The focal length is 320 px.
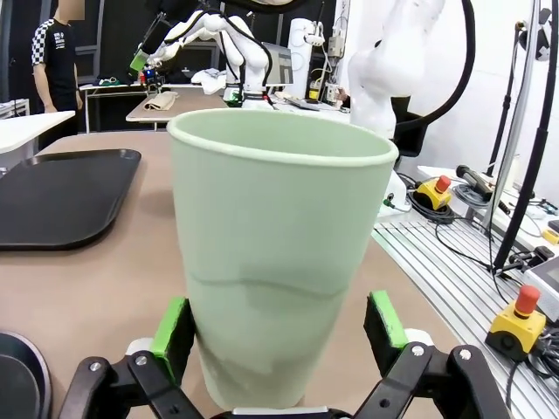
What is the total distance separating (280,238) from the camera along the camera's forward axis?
0.272ft

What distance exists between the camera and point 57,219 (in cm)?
32.2

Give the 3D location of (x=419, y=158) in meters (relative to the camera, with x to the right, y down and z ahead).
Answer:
(1.534, -0.614, 3.184)

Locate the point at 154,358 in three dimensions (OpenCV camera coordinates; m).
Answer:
(-0.041, 0.048, 0.092)

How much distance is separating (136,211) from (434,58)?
3.427 metres

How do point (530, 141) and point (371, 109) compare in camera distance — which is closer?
point (371, 109)

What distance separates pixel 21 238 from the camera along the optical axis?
275 millimetres

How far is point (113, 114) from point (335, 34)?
3.417m

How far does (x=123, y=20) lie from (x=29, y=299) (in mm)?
4652

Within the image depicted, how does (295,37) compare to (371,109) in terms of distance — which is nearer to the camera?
(371,109)

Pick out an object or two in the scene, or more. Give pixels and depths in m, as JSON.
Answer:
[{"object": "tumbler", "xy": [275, 261], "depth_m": 0.087}]

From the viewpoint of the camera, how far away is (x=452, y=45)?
8.129 feet

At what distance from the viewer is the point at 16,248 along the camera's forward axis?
25.7 centimetres

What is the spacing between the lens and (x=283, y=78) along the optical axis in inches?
109.99

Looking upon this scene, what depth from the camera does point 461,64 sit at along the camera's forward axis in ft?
7.924

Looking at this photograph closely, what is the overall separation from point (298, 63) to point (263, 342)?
3339 mm

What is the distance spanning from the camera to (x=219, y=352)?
0.118 metres

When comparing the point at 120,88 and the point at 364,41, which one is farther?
the point at 364,41
